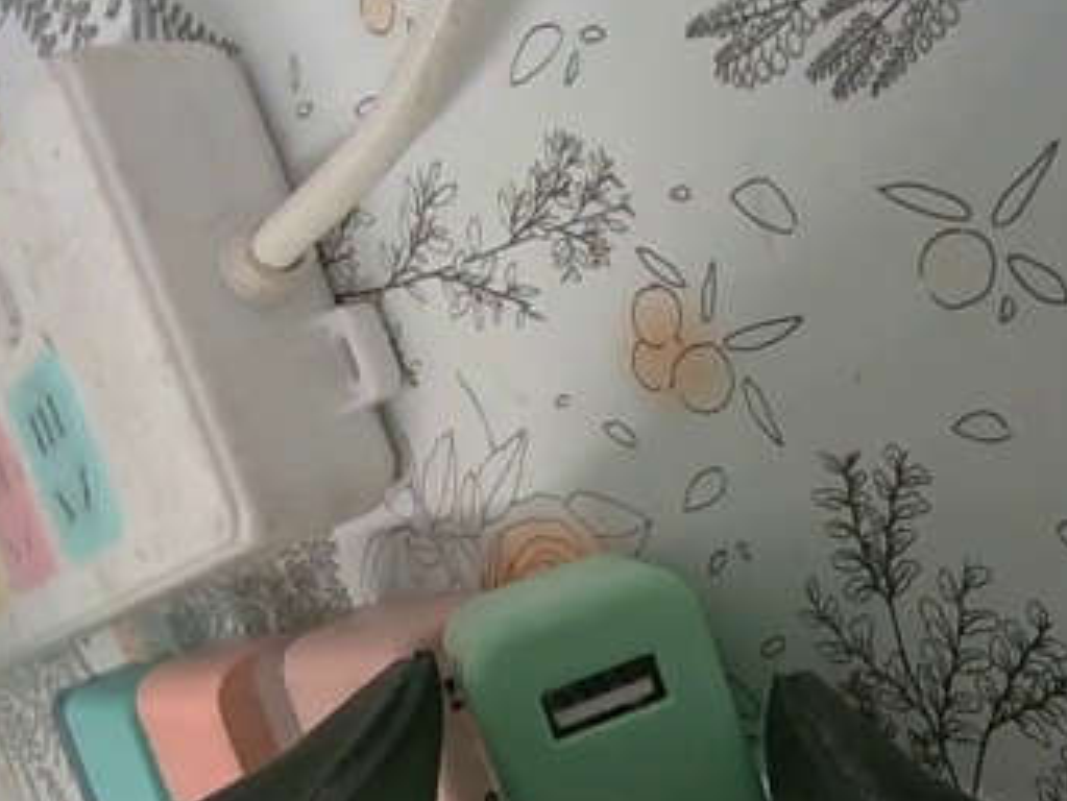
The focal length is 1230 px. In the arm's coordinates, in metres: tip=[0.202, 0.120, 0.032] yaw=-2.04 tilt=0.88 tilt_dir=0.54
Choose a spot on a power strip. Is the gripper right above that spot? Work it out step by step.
Power strip: pixel (86, 430)
Where the gripper would land: (602, 691)
Error right in the image ≈ -0.111 m
Error up in the image ≈ 0.007 m
Image right, in the arm's axes = (cos(yaw), sin(yaw)) = (cos(-2.04), sin(-2.04)) = (-0.452, -0.892)
Image up, in the arm's axes = (-sin(yaw), cos(yaw)) = (0.892, -0.452)
Move = error right × image right + error up × image up = -0.111 × (-0.452, -0.892) + 0.007 × (0.892, -0.452) = (0.056, 0.096) m
Target = tip + move = (0.202, 0.120) + (0.056, 0.096) = (0.258, 0.216) m
Length of the move = √(0.056² + 0.096²) = 0.111 m
Lined up (within 0.02 m)? 0.111 ≥ 0.02, so no
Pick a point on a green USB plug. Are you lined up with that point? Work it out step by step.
Green USB plug: pixel (592, 680)
Where the gripper would land: (602, 691)
Error right in the image ≈ 0.009 m
Error up in the image ≈ 0.009 m
Image right, in the arm's axes = (cos(yaw), sin(yaw)) = (cos(-2.04), sin(-2.04)) = (-0.452, -0.892)
Image up, in the arm's axes = (-sin(yaw), cos(yaw)) = (0.892, -0.452)
Move = error right × image right + error up × image up = 0.009 × (-0.452, -0.892) + 0.009 × (0.892, -0.452) = (0.004, -0.012) m
Target = tip + move = (0.202, 0.120) + (0.004, -0.012) = (0.206, 0.108) m
Length of the move = √(0.004² + (-0.012)²) = 0.013 m
Lined up (within 0.02 m)? 0.013 < 0.02, so yes
